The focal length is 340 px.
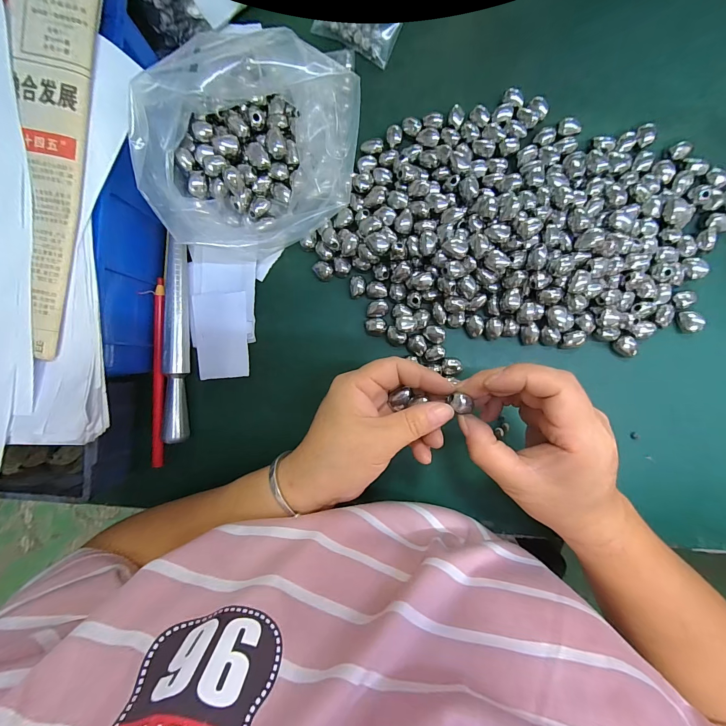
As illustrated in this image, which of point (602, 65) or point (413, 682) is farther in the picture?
point (602, 65)

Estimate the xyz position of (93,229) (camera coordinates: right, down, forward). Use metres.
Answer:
(-0.180, -0.090, 0.224)

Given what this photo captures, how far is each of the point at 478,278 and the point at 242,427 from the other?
249mm

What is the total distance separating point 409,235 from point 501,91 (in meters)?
0.153

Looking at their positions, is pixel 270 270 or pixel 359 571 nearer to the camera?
pixel 359 571

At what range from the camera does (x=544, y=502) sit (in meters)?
0.198

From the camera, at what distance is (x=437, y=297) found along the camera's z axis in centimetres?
28.9

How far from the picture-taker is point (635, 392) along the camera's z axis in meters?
0.291

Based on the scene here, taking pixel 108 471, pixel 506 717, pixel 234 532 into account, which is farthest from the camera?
pixel 108 471

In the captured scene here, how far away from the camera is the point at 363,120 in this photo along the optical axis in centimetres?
30.2

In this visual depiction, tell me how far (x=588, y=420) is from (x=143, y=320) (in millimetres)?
339

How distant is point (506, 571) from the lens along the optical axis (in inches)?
8.70

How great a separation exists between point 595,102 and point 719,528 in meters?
0.380

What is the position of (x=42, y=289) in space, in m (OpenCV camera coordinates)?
(-0.205, -0.047, 0.214)

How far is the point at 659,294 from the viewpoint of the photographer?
28.1 cm

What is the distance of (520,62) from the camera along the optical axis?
29.4 cm

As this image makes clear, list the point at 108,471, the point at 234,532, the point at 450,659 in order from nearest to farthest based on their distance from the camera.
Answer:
the point at 450,659
the point at 234,532
the point at 108,471

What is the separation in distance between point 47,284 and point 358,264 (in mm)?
217

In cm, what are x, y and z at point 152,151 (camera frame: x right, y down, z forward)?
(-14.0, -14.1, 22.4)

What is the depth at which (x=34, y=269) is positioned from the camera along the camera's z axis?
21.3cm

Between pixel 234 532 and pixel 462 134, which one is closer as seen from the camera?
pixel 234 532

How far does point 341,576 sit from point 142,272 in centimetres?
27.9

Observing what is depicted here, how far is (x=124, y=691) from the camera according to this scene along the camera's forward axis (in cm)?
12.8
